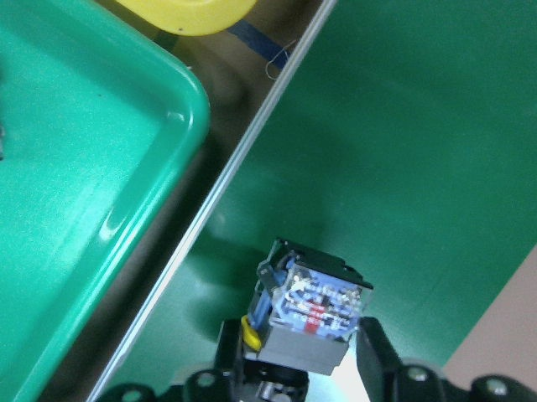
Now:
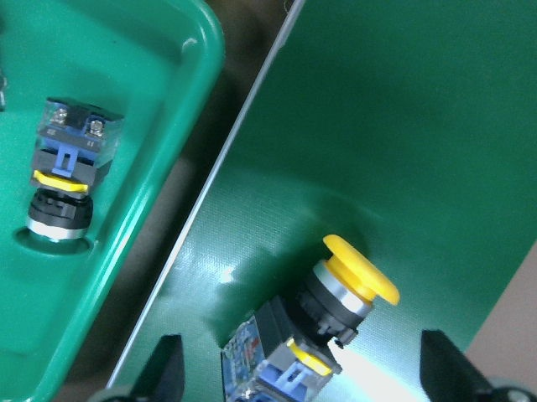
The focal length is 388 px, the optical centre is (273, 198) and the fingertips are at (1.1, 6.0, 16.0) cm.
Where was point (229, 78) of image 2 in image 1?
[213, 137]
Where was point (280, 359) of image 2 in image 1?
out of view
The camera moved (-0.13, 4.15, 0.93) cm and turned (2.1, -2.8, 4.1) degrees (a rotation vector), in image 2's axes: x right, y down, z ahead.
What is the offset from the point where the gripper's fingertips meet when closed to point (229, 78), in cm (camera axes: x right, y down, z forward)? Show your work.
Same point in image 1: (213, 137)
Lens distortion: small
With the camera's turn undone = (213, 137) rotated by (-2.1, 2.8, -4.1) degrees = (229, 156)
Disparity in y = 156 - 78 = 78 px
Pixels from centre = 156 - 198 = -42 px
Depth = (focal length · move down - pixels from centre · move ahead) / disparity = (388 · 4.15 - (-42) · 0.93) / 78 = (1610.2 - (-39.06)) / 78 = 1649.26 / 78 = 21.1 cm
Right of the camera = (x - centre x) · depth / focal length = (229 - 273) · 21.1 / 388 = -2.4 cm
Down from the camera = (y - centre y) · depth / focal length = (78 - 198) · 21.1 / 388 = -6.5 cm
From the fingertips = (right, down, depth) - fingertips = (-2.4, -6.5, 21.1) - (1.1, 6.0, 16.0) = (-3.5, -12.5, 5.1) cm
Would closing now pinch that exact spot? no
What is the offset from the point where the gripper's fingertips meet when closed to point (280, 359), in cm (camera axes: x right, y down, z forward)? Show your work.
Same point in image 1: out of view, so can't triangulate
Depth ≈ 15.1 cm
Right of the camera = (x - centre x) · depth / focal length = (280 - 273) · 15.1 / 388 = 0.3 cm
Down from the camera = (y - centre y) · depth / focal length = (359 - 198) · 15.1 / 388 = 6.3 cm
From the fingertips = (right, down, depth) - fingertips = (0.3, 6.3, 15.1) - (1.1, 6.0, 16.0) = (-0.8, 0.3, -0.9) cm
Would closing now pinch that exact spot? yes
